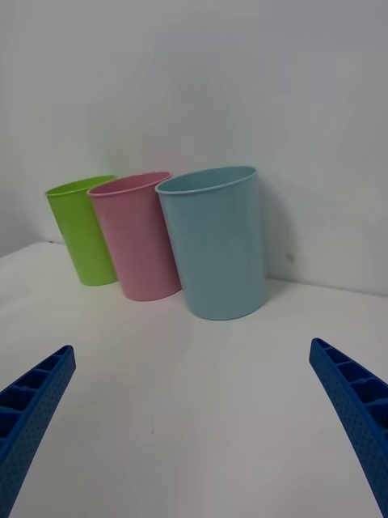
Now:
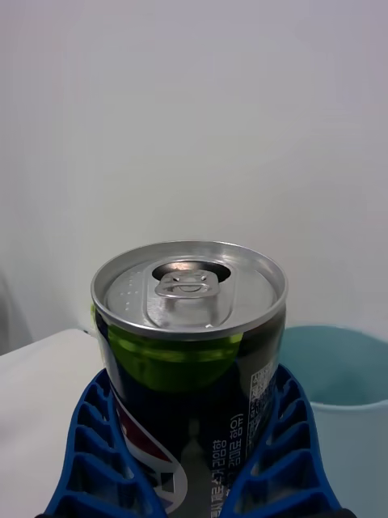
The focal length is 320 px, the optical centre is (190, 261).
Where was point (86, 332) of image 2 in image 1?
[51, 242]
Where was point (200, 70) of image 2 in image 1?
out of view
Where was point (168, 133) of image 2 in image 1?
[84, 32]
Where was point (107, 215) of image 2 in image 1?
[49, 123]
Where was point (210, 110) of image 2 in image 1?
[113, 3]
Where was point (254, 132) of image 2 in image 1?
[149, 19]
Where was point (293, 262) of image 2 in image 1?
[192, 126]
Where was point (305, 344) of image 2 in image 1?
[203, 184]
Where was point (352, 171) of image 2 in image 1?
[218, 40]
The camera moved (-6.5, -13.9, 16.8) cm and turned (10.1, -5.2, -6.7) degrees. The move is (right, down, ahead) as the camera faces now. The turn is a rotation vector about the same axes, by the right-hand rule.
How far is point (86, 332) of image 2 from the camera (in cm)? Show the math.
Same point in image 1: (51, 242)
Lens distortion: small
Without the rotation = (51, 242) rotated by (-10.1, 5.2, 6.7) degrees = (84, 284)
Disparity in y = 284 - 332 = -48 px
Pixels from centre = 284 - 261 = 23 px
Depth = (focal length · move down - pixels from centre · move ahead) / disparity = (320 · (-13.9) - 23 · 16.8) / (-48) = (-4448 - 386.4) / (-48) = -4834.4 / (-48) = 100.7 cm
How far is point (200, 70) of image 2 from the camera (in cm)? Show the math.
Same point in image 1: out of view, so can't triangulate
Estimated depth ≈ 47.1 cm
